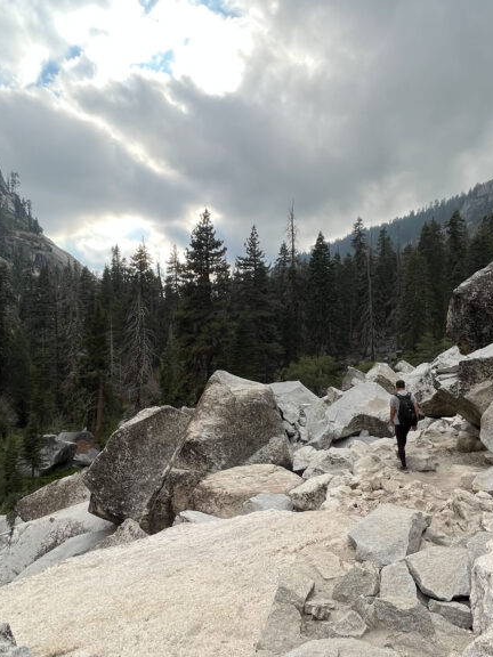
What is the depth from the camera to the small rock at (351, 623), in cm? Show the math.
Edges: (329, 627), (368, 626)
True size across the view ≈ 34.8 cm
Apparent size = sqrt((368 - 329)^2 + (627 - 626)^2) = 39 px
Focal length ≈ 470 px
Distance from the camera = focal length * true size / apparent size = 470 * 34.8 / 39 = 419.4 cm
